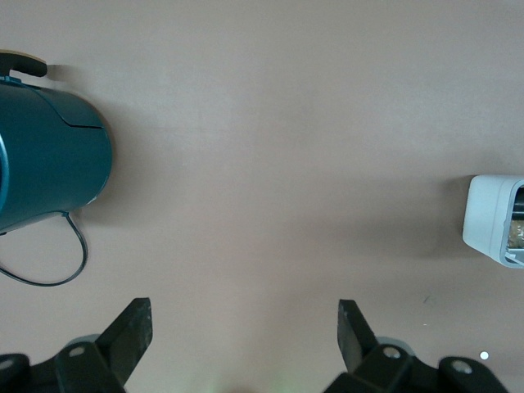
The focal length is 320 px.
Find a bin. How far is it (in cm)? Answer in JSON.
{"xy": [491, 218], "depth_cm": 54.4}
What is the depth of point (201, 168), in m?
0.619
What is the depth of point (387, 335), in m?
0.673
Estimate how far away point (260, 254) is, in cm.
64.6
